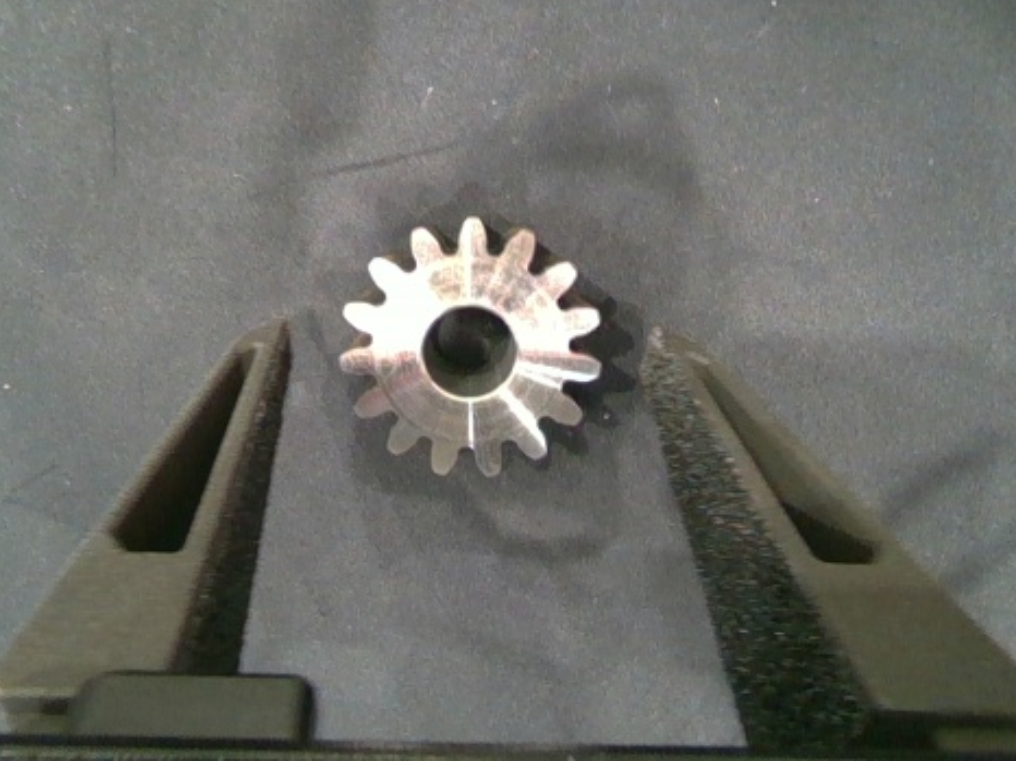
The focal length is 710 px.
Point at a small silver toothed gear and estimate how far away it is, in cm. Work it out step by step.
Position in the image: (478, 404)
Edges: (470, 219), (470, 448)
Apparent span = 448 − 219 = 229 px
Physical span ≈ 3.6 cm
Depth = focal length × physical span ÷ apparent span = 710 × 3.6 ÷ 229 = 11.2 cm
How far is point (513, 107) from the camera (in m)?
0.128
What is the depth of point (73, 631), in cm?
6.7
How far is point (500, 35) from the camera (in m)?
0.126
